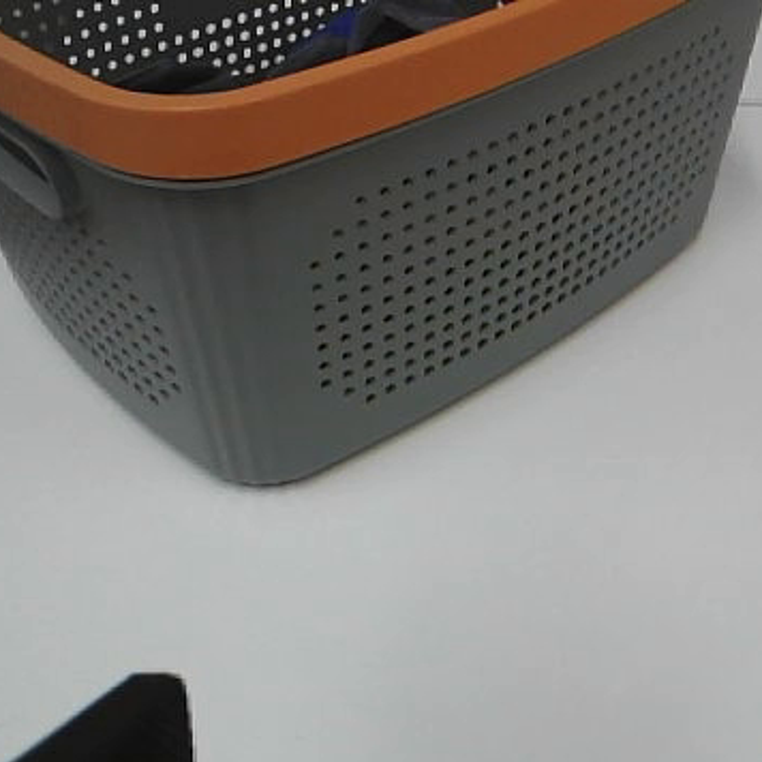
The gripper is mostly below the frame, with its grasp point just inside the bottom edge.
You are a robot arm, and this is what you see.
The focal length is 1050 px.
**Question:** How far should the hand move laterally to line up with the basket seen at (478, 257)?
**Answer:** 0.010m left

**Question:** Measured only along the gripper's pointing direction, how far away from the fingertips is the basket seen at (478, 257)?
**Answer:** 0.344m

